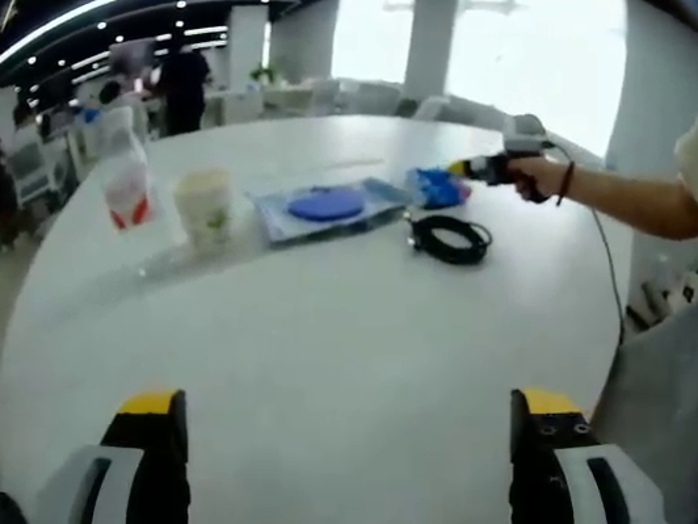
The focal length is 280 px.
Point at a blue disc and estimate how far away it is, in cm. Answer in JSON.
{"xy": [328, 204], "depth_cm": 36.9}
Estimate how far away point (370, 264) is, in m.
0.29
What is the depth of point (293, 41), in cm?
402.2
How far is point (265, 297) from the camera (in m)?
0.24
